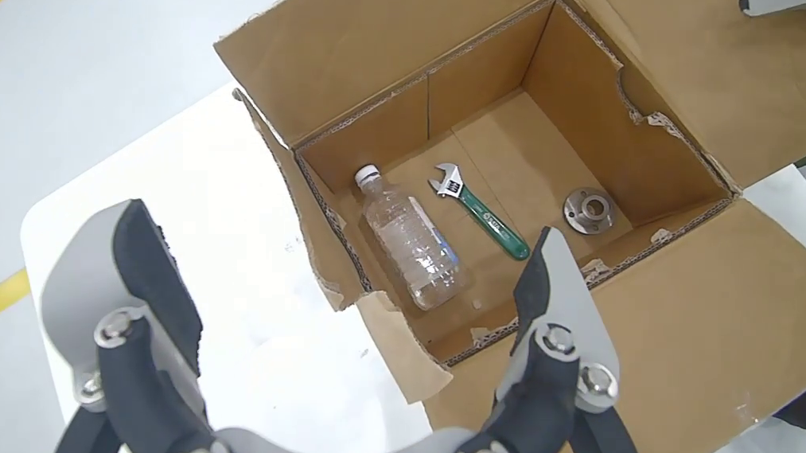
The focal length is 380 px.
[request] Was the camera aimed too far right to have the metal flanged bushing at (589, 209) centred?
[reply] no
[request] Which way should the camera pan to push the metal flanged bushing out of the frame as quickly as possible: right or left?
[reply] left
